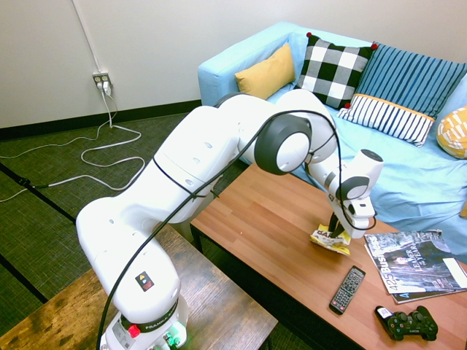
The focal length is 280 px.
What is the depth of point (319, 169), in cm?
80.8
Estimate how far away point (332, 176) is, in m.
0.774
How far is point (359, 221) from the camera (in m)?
0.832
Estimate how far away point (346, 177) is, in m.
0.752
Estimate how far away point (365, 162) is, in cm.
77.1
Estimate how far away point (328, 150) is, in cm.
57.7
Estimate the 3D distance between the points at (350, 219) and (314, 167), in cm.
21.0
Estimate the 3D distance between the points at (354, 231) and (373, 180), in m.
0.162
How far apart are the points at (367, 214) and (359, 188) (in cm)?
11.5
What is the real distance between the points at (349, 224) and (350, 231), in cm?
2.0
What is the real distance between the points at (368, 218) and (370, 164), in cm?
17.5
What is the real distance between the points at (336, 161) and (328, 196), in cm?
23.5
